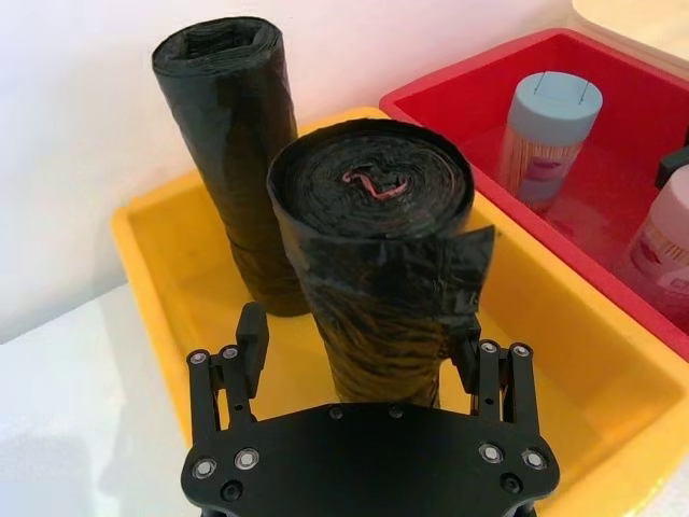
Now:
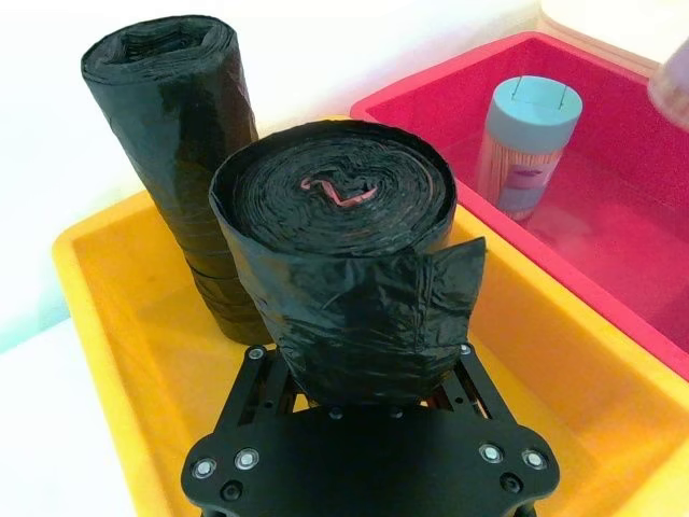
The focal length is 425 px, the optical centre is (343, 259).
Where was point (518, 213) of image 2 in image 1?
[537, 204]
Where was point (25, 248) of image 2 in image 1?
[84, 221]
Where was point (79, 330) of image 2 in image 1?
[134, 292]
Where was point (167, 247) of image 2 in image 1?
[207, 225]
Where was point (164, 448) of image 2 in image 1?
hidden
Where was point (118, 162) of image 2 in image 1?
[167, 146]
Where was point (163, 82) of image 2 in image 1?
[219, 76]
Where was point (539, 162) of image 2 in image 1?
[558, 154]
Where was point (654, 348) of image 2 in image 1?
[652, 326]
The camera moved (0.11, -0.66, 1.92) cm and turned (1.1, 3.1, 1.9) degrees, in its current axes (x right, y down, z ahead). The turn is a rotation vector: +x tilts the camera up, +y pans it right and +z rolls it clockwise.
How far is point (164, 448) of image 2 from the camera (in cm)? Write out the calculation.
Match in image 1: hidden, so can't triangulate
Depth: about 15.9 cm
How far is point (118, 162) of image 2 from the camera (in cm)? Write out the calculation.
Match in image 1: (167, 146)
Lens distortion: small
With the camera's turn undone = (167, 146) rotated by (-1.1, -3.1, -1.9) degrees = (137, 158)
Disparity in x = 137 - 118 = 19 px
Pixels from centre = 137 - 343 = -206 px
Depth = (focal length * move right - pixels from centre * move ahead) / disparity = (425 * 0.11 - (-206) * 1.92) / 19 = (46.75 - (-395.52)) / 19 = 442.27 / 19 = 23.3 cm
